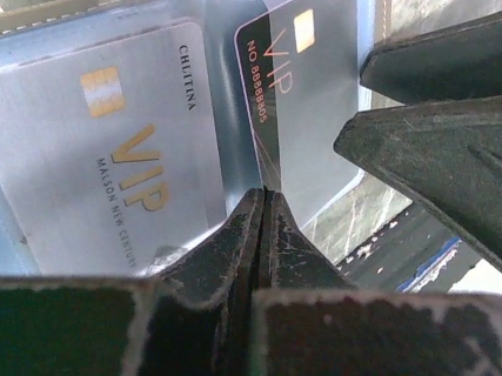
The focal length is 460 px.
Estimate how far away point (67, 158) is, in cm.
10.4
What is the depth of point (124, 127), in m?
0.110
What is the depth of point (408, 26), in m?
0.184
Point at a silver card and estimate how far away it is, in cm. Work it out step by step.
Location: (96, 136)
Opposite edges: (2, 188), (215, 134)
Size in pixels = √((215 - 2)² + (188 - 134)²) = 220 px
Real size ≈ 5.2 cm
Distance = focal length · real size / size in pixels = 460 · 5.2 / 220 = 10.9 cm
